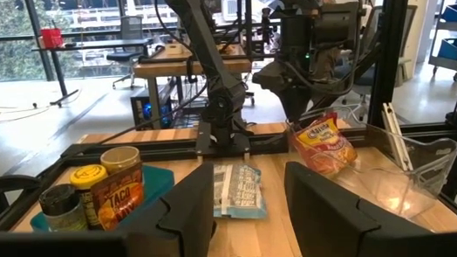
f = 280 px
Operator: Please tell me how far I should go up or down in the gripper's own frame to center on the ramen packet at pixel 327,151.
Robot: down by 164 mm
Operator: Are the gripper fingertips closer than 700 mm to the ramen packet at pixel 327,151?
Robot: yep
